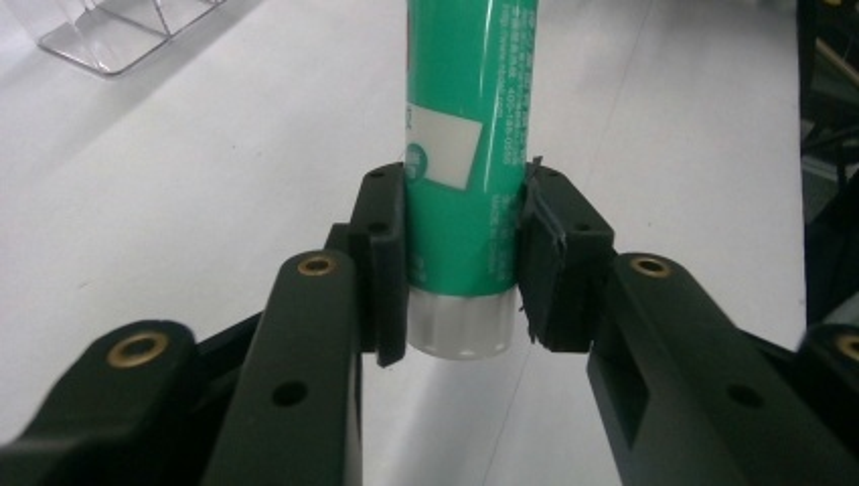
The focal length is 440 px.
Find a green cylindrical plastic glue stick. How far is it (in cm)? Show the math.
Location: (469, 152)
Opposite edges: (407, 177), (520, 179)
Size in pixels = √((520 − 407)² + (179 − 177)²) = 113 px
Actual size ≈ 2.4 cm
Depth = focal length × actual size ÷ size in pixels = 440 × 2.4 ÷ 113 = 9.3 cm
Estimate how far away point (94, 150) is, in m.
0.21
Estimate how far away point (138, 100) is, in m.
0.23
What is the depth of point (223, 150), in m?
0.22
